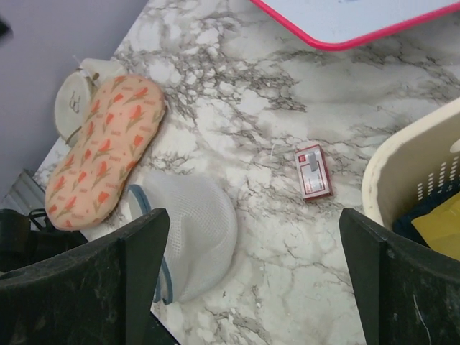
Prompt: Give the 3D distance separating the fabric seen at [123, 118] and the basket seen at [445, 147]. Report lengths in millimeters. Digits only.
Response: 522

Prompt: Give me the longest visible dimension of the fabric seen at [123, 118]. Report lengths in millimeters. Digits only.
Response: 313

Prompt: Which is the more distant of the fabric seen at [123, 118] and the basket?
Response: fabric

